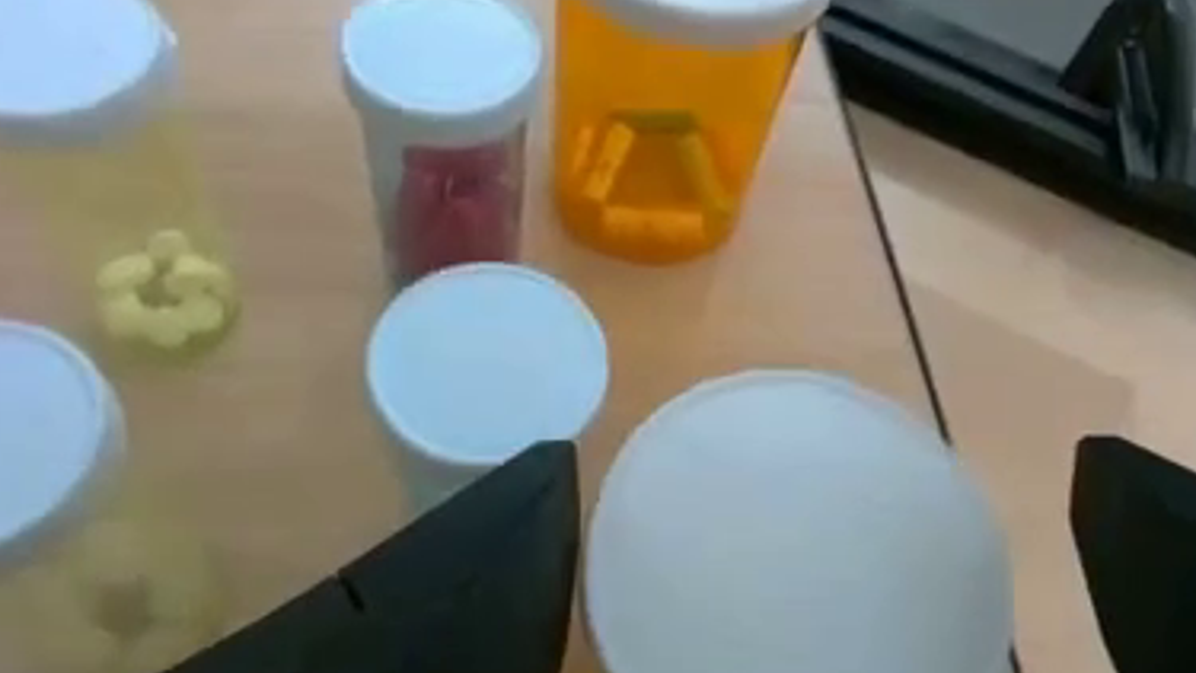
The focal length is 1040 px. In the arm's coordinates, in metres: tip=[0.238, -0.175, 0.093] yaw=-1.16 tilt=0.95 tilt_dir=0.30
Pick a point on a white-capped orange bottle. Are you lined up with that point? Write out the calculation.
White-capped orange bottle: pixel (776, 598)
Where the gripper would land, going straight down: (849, 493)
Error right in the picture ≈ -0.008 m
Error up in the picture ≈ -0.011 m
Picture right, in the arm's axes = (cos(yaw), sin(yaw)) = (cos(-1.16), sin(-1.16)) = (0.399, -0.917)
Picture up, in the arm's axes = (-sin(yaw), cos(yaw)) = (0.917, 0.399)
Move = error right × picture right + error up × picture up = -0.008 × (0.399, -0.917) + (-0.011) × (0.917, 0.399) = (-0.013, 0.003) m
New position = tip + move = (0.238, -0.175) + (-0.013, 0.003) = (0.225, -0.172) m
Length of the move = √((-0.013)² + 0.003²) = 0.013 m
Lined up (within 0.02 m)? 0.013 < 0.02, so yes
